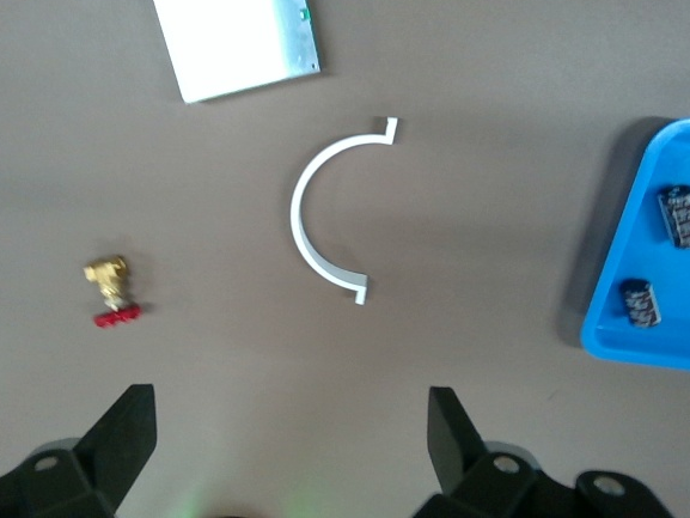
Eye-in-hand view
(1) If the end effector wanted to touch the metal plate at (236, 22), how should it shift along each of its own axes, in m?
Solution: left: 0.064, up: 0.227, forward: 0.259
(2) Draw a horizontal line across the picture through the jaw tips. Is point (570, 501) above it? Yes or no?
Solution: No.
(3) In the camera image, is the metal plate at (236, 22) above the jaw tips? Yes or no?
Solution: Yes.
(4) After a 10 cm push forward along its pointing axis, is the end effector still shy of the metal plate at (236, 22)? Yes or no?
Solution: Yes.
